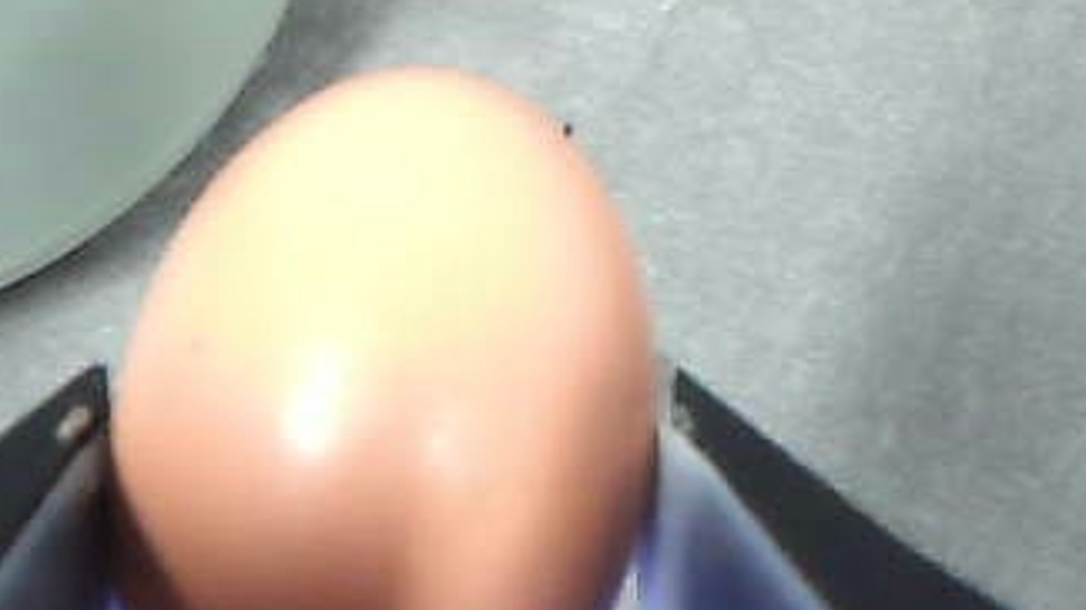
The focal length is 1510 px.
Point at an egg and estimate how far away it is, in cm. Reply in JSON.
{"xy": [387, 393], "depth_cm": 10.0}
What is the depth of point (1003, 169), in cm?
34.9
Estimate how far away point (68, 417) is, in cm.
11.5
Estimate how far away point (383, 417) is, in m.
0.10
